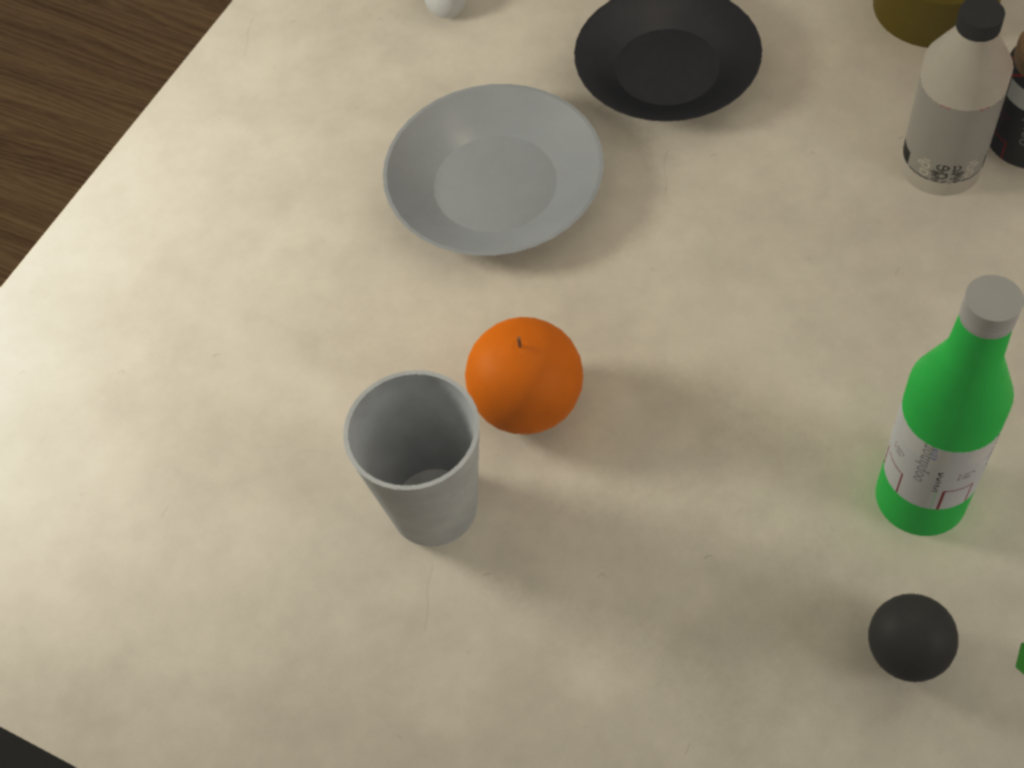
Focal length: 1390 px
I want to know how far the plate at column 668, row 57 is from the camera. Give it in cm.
115.1cm
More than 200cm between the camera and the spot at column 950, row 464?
No
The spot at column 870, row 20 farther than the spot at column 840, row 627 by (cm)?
27.1cm
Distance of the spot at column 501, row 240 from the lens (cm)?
105.8cm
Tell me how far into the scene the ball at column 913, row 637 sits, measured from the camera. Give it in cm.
82.7cm
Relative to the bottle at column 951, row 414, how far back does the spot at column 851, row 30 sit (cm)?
36.3cm
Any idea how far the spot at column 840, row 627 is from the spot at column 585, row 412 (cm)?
23.0cm
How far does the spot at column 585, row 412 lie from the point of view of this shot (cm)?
98.6cm
